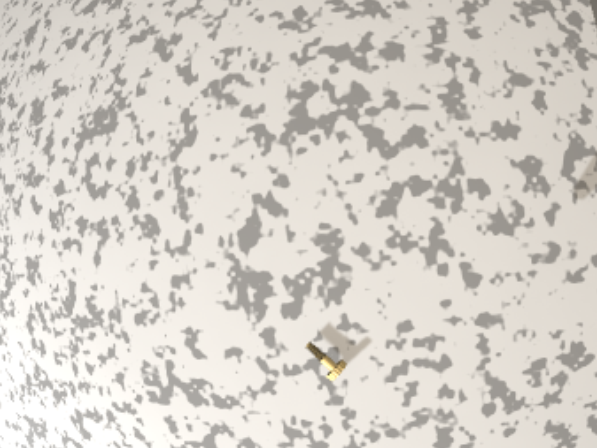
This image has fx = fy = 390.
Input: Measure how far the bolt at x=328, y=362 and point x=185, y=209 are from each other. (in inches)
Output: 4.4 in.
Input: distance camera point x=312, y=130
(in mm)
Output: 197 mm.
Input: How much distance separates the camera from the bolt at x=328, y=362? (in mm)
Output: 184 mm.
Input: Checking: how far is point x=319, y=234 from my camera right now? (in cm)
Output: 19.4 cm.
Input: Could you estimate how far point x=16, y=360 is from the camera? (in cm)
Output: 25.4 cm.
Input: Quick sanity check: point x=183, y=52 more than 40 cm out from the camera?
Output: No.
